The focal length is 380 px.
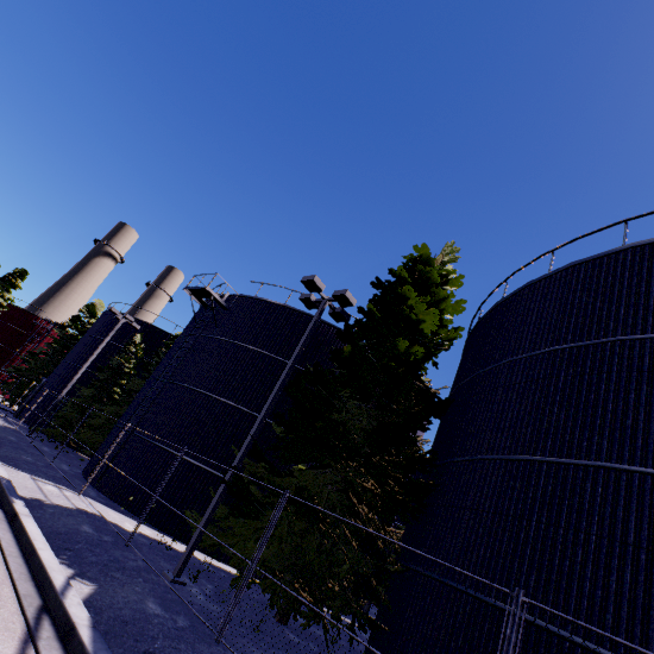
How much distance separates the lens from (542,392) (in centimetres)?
940

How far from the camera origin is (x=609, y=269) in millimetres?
10200

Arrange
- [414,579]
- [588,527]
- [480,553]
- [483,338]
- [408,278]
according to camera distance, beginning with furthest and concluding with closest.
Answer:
[408,278] → [483,338] → [414,579] → [480,553] → [588,527]

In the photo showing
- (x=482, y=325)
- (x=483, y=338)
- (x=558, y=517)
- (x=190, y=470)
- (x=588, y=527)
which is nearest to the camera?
(x=588, y=527)

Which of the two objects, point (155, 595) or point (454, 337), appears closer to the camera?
point (155, 595)

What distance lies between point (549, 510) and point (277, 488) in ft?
20.7

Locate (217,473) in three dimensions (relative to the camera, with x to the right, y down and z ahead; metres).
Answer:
(-4.94, 6.62, 16.69)

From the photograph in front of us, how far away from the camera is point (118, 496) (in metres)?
16.8

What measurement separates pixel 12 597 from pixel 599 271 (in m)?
14.3

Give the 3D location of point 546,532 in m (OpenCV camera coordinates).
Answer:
(4.38, 4.12, 7.35)

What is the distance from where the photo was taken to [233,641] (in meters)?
7.77

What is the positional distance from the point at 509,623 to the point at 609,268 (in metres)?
9.17

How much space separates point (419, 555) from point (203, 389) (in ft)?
42.5

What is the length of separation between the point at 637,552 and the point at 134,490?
17851 mm

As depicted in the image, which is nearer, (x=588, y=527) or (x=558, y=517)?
(x=588, y=527)

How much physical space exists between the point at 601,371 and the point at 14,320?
7343 cm

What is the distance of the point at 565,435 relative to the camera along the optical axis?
8.28 metres

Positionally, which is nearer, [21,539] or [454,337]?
[21,539]

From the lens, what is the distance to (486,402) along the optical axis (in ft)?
36.3

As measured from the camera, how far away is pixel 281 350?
19.8 meters

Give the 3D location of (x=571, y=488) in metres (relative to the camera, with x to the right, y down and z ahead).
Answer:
(4.95, 3.29, 7.51)

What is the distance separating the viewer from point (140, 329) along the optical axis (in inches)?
1403

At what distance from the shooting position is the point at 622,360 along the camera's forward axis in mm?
8378
